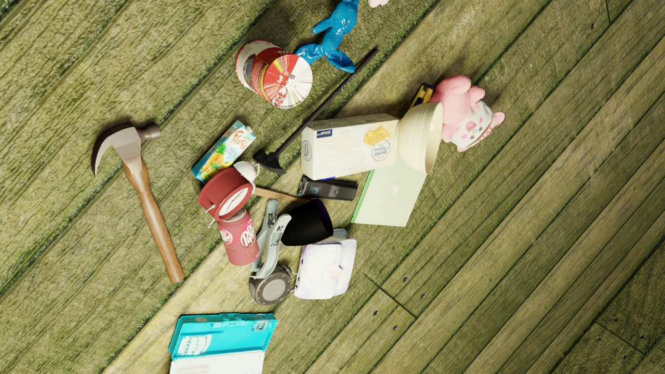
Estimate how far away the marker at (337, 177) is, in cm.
102.6
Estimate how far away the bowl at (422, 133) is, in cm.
99.2
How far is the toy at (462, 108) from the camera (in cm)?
110.6
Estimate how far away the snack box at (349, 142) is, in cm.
97.7
